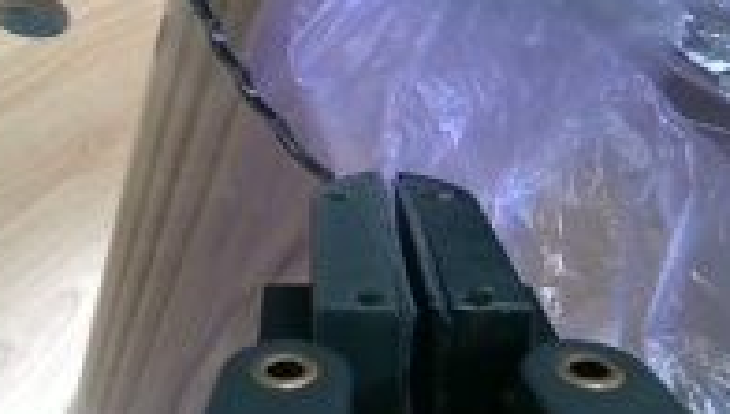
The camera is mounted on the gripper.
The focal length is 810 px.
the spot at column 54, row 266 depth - 39.2 cm
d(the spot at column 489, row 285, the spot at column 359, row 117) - 7.4 cm
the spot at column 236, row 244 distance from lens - 16.8 cm
